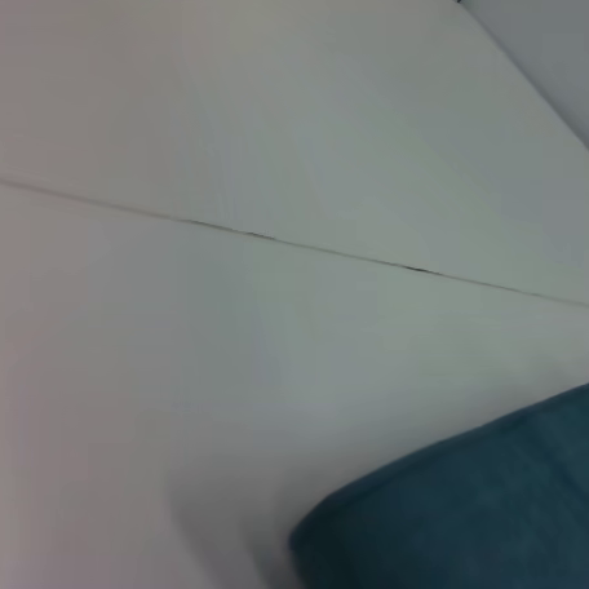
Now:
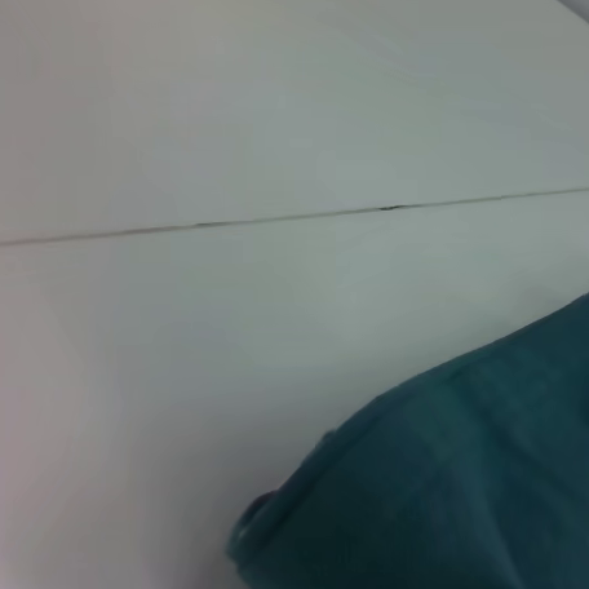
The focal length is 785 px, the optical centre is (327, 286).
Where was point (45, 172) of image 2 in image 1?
[129, 150]
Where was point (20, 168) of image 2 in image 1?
[108, 140]
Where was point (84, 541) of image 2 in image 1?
[122, 475]
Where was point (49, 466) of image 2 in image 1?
[101, 402]
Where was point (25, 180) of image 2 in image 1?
[111, 151]
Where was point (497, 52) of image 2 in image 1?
[522, 165]
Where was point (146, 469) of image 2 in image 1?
[182, 429]
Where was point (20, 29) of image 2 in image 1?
[123, 22]
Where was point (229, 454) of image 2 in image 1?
[254, 437]
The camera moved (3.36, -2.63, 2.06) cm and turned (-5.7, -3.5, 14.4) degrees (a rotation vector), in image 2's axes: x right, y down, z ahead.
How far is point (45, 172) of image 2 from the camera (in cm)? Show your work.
In image 1: (129, 150)
Lens distortion: small
With the camera's turn undone = (129, 150) rotated by (5.7, 3.5, -14.4) degrees = (138, 120)
Parallax in x = 138 - 45 = 93 px
Pixels from centre = 138 - 327 = -189 px
Depth = (focal length * move right - pixels from centre * move ahead) / parallax = (785 * 3.36 - (-189) * 2.06) / 93 = (2637.6 - (-389.34)) / 93 = 3026.94 / 93 = 32.5 cm
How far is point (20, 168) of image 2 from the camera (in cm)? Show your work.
In image 1: (108, 140)
Lens distortion: small
With the camera's turn undone = (108, 140) rotated by (5.7, 3.5, -14.4) degrees = (115, 115)
Parallax in x = 115 - 20 = 95 px
Pixels from centre = 115 - 327 = -212 px
Depth = (focal length * move right - pixels from centre * move ahead) / parallax = (785 * 3.36 - (-212) * 2.06) / 95 = (2637.6 - (-436.72)) / 95 = 3074.32 / 95 = 32.4 cm
